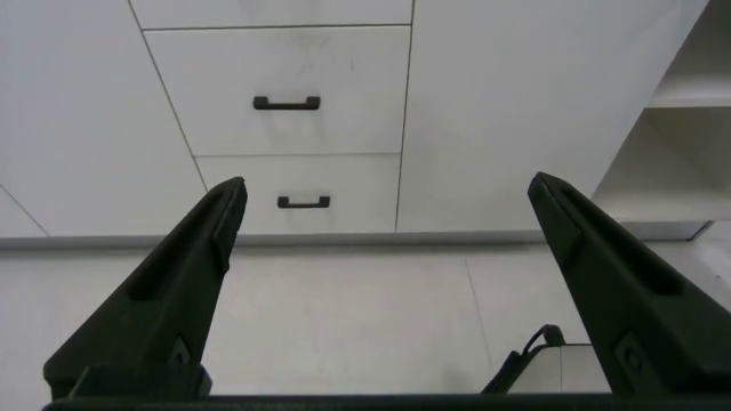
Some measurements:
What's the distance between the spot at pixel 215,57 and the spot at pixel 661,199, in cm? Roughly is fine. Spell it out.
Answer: Ninety-eight centimetres.
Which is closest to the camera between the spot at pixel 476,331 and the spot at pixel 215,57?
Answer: The spot at pixel 215,57.
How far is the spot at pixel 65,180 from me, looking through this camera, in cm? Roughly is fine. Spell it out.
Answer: Sixty-eight centimetres.
